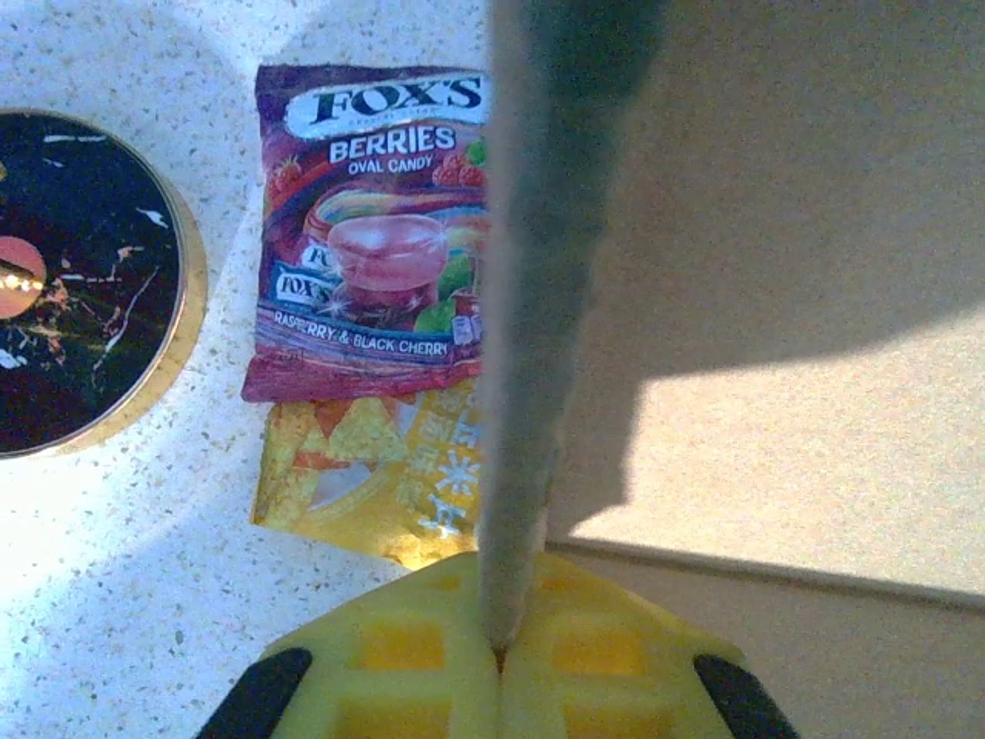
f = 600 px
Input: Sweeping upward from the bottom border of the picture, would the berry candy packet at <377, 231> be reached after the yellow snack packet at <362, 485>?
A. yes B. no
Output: A. yes
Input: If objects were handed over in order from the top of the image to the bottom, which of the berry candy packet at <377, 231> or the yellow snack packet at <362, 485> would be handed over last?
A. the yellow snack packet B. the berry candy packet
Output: A. the yellow snack packet
